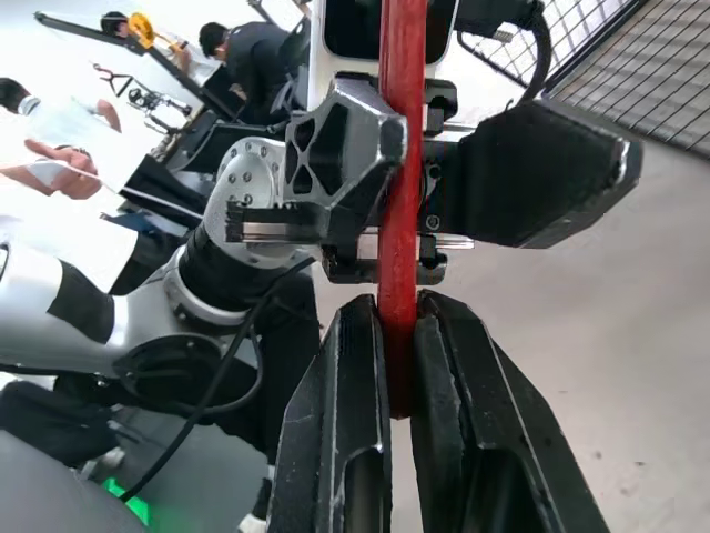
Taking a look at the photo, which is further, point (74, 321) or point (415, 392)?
point (74, 321)

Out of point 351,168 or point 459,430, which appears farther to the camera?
point 351,168

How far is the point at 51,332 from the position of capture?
0.833 feet

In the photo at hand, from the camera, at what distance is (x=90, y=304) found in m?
0.27

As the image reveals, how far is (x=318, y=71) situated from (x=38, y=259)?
0.22 metres

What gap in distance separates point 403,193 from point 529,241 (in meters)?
0.03

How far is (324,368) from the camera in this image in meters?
0.07

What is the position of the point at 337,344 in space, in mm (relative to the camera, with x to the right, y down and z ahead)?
(-2, 13, 73)

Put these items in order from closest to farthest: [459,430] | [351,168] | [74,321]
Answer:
1. [459,430]
2. [351,168]
3. [74,321]

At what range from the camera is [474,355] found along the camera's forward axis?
7.0 cm

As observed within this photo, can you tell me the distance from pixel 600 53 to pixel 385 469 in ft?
1.01

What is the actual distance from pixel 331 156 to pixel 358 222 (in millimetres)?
15

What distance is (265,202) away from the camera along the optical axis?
0.22 m

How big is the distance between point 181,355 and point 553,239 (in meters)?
0.27

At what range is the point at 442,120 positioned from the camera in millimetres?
122

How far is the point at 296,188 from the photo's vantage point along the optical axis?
4.10 inches

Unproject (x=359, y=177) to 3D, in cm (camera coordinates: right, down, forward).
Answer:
(0.1, -1.6, 7.9)

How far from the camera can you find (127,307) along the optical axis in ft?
0.95

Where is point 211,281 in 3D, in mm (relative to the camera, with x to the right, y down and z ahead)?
(-86, 8, 269)

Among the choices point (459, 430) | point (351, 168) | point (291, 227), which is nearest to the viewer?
point (459, 430)

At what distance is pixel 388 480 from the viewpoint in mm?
61

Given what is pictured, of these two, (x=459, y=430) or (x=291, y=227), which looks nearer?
(x=459, y=430)

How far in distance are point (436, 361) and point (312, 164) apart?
0.155 feet
